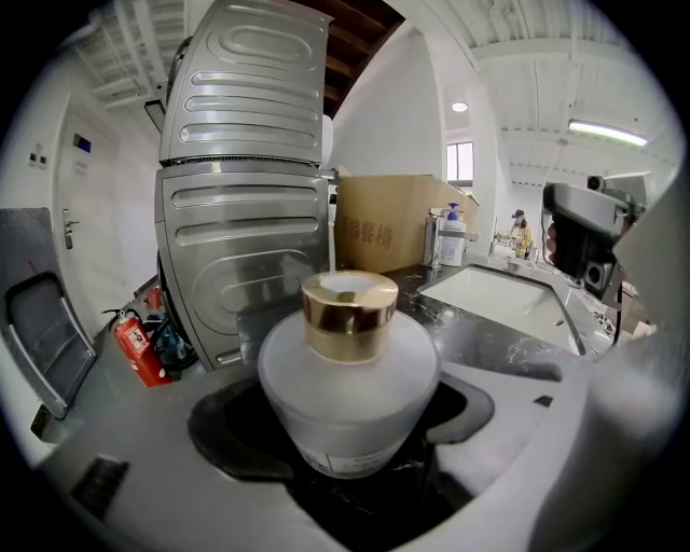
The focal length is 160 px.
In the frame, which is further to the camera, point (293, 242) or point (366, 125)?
point (366, 125)

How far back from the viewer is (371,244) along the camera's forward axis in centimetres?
66.9

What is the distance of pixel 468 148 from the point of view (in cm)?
370.6

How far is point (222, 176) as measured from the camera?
320mm

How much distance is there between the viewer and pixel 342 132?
1.404 metres

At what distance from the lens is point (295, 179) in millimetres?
439

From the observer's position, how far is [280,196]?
0.431m

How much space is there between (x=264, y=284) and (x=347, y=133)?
5.752 feet

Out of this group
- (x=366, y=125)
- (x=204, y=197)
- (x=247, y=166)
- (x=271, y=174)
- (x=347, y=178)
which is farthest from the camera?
(x=366, y=125)

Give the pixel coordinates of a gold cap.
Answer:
(348, 316)

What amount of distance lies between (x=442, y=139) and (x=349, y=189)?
777 mm

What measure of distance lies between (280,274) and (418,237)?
471 millimetres

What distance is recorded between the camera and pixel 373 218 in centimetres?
62.8

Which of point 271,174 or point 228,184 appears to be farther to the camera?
point 271,174

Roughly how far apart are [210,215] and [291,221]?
9.01 inches

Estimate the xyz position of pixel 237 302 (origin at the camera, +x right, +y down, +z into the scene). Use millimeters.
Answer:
(-330, 80, 441)

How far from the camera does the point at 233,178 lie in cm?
33.8

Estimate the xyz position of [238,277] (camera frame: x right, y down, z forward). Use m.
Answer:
(-0.311, 0.003, 0.425)
